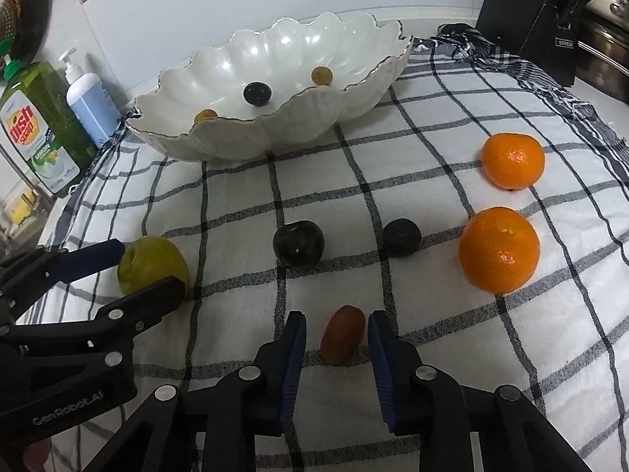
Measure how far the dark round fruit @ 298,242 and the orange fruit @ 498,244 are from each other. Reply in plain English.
The segment joining the dark round fruit @ 298,242 and the orange fruit @ 498,244 has a length of 10 centimetres.

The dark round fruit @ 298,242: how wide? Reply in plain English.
The width of the dark round fruit @ 298,242 is 3 centimetres.

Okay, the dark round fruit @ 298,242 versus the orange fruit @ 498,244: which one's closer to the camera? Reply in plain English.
Of the two, the dark round fruit @ 298,242 and the orange fruit @ 498,244, the one nearest the camera is the orange fruit.

